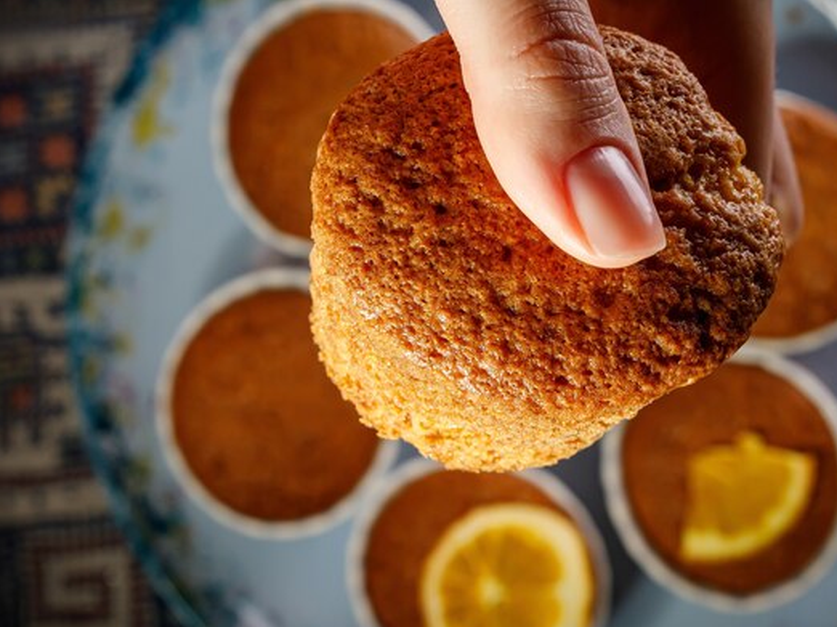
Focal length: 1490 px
How wide does the hand have to open to take the lemon slice @ (743, 497)?
A: 2.4cm B: 1.4cm C: 3.8cm
C
Tell which is farther away: the golden brown muffin @ (504, 287) or the white paper baking cup @ (249, 48).
A: the golden brown muffin B: the white paper baking cup
B
Width across the golden brown muffin @ (504, 287), please.
A: 3.6cm B: 22.6cm C: 6.6cm D: 12.2cm
C
How far away does the lemon slice @ (743, 497) sit from the point where this was shot?
A: 65.6cm B: 37.0cm
B
